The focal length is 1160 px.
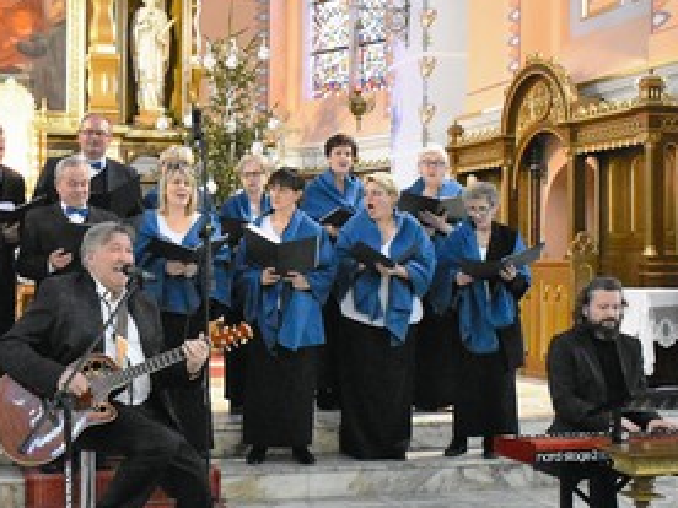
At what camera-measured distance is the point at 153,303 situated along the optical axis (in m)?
4.93

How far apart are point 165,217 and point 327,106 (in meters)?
12.2

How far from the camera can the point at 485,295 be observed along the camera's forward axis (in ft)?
22.6

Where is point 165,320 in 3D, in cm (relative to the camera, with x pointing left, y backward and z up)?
(95, -629, -36)

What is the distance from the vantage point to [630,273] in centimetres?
1072

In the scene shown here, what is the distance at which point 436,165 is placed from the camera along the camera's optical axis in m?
7.12

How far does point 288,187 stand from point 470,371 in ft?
5.11

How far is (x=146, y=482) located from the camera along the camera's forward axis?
4456mm

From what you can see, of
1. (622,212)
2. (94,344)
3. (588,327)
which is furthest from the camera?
(622,212)

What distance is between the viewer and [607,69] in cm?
1207

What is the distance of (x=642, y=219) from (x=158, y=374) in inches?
265

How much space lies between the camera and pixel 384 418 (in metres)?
6.75

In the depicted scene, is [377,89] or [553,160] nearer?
[553,160]

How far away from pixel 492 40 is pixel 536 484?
8031 mm

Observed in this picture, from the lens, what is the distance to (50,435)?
14.2 feet

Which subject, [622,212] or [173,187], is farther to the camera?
[622,212]

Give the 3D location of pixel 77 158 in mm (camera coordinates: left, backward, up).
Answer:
(1325, -5790, 486)

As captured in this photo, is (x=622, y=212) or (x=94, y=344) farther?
(x=622, y=212)

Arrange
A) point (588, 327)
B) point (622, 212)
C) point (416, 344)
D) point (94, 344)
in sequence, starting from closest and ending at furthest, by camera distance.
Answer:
point (94, 344)
point (588, 327)
point (416, 344)
point (622, 212)

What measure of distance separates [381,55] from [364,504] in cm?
1190

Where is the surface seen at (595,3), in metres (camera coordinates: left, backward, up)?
(-2.70, -12.64, 2.65)

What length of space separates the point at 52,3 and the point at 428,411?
782 cm

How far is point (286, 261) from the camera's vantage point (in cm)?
615
